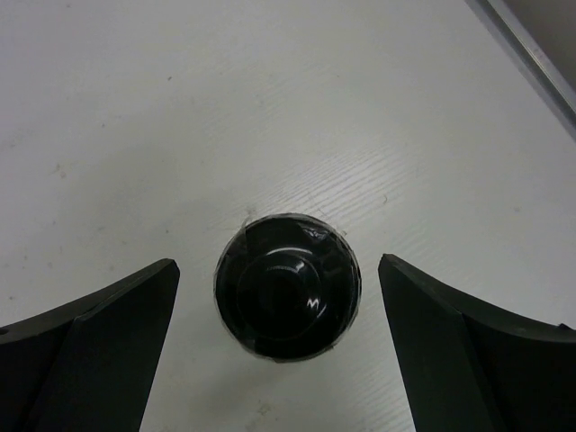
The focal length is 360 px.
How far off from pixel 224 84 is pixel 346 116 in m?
0.095

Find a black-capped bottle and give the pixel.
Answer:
(288, 283)

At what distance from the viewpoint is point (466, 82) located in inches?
10.41

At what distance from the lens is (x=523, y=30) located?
274 mm

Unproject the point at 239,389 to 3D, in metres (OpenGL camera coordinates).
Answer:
(-0.033, -0.111, -0.230)

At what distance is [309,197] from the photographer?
0.822 ft

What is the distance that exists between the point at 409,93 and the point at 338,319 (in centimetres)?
19.9

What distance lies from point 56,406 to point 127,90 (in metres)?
0.252

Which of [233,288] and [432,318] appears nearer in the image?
[432,318]

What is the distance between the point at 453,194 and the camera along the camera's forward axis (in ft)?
0.820

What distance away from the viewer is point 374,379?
229 millimetres

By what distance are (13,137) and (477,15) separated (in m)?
0.370

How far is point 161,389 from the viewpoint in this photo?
231mm

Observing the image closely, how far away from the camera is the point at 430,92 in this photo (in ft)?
0.864

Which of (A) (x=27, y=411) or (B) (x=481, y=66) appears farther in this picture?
(B) (x=481, y=66)

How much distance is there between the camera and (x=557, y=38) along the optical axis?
0.900ft

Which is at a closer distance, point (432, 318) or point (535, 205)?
point (432, 318)

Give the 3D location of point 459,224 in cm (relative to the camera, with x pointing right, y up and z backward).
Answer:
(11.9, -0.4, -24.6)
